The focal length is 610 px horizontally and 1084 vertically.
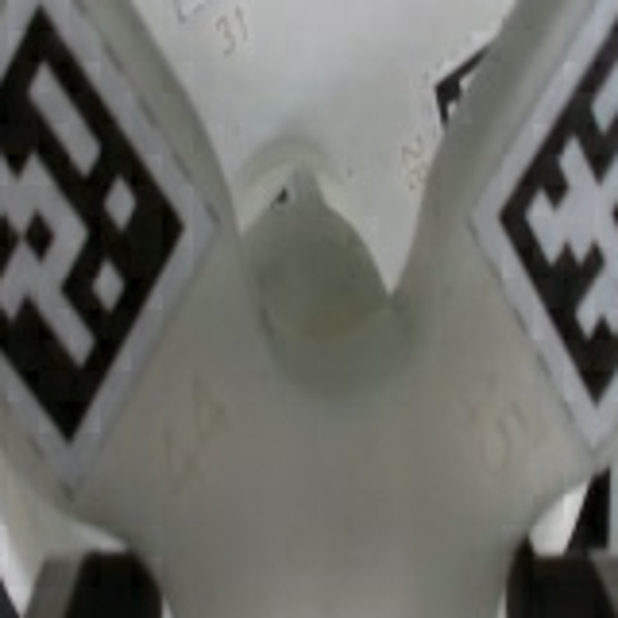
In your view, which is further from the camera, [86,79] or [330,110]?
[330,110]

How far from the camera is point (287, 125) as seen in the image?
185 mm

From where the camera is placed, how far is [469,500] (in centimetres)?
7.4

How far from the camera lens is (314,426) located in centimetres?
7.1

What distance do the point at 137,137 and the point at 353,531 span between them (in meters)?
0.04

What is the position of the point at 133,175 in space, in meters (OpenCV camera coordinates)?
(-0.018, -0.008, 0.061)

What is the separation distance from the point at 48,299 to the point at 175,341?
13 millimetres

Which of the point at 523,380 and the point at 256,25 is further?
the point at 256,25

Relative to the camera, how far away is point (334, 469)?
0.236 ft

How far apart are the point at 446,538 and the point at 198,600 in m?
0.03

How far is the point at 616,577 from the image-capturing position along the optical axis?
0.08 meters

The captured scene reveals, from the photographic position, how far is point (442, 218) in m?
0.07

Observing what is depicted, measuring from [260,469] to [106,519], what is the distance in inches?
0.70

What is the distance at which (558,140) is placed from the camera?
65mm

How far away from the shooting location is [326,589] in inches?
2.93

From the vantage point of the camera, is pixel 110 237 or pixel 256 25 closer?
pixel 110 237

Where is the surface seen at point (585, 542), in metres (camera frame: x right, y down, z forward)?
(0.094, 0.045, 0.214)

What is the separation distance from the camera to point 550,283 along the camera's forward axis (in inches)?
2.66

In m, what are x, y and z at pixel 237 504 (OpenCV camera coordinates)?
(-0.008, 0.013, 0.072)
